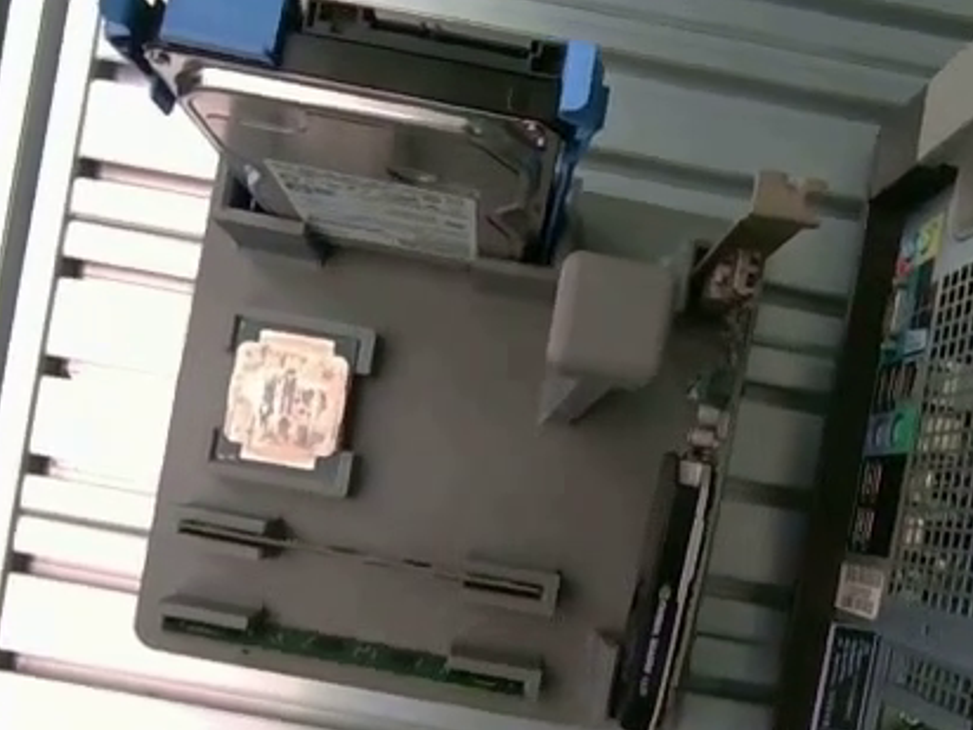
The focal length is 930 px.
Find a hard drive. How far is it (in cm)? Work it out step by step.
Pixel: (383, 128)
Opposite edges: (148, 72), (571, 169)
Span in pixels = sqrt((571 - 148)^2 + (169 - 72)^2) = 434 px
Physical span: about 10.9 cm
Depth = focal length * physical span / span in pixels = 930 * 10.9 / 434 = 23.4 cm
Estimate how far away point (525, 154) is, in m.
0.23
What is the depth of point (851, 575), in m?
0.35
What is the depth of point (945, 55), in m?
0.37
